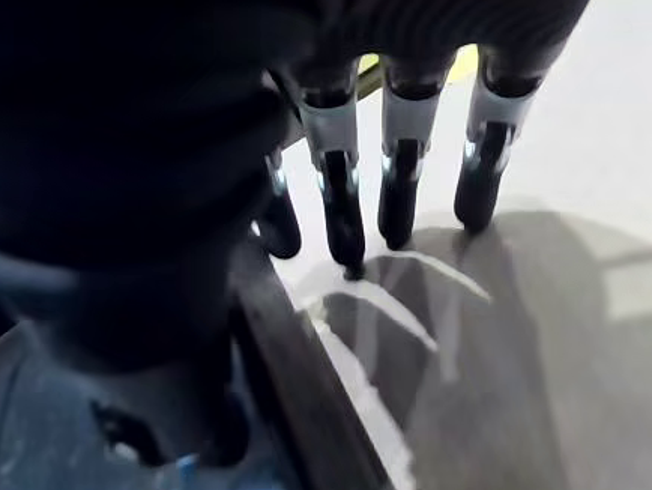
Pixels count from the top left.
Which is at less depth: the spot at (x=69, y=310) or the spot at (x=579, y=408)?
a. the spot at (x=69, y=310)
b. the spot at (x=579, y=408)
a. the spot at (x=69, y=310)

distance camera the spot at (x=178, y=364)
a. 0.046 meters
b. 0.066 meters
b. 0.066 meters

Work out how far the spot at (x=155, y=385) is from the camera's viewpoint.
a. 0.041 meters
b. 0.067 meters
b. 0.067 meters

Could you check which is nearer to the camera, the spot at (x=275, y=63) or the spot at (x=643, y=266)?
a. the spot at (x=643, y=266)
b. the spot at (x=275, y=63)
b. the spot at (x=275, y=63)

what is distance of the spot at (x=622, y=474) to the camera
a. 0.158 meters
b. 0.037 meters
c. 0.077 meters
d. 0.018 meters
c. 0.077 meters

